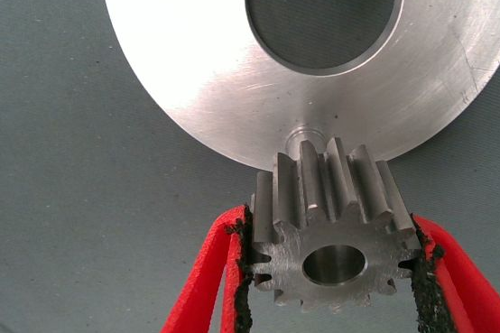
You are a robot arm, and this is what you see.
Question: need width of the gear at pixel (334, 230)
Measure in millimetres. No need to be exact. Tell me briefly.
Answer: 36mm, roughly.

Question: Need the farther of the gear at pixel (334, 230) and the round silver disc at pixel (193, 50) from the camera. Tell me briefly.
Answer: The round silver disc lies farther out.

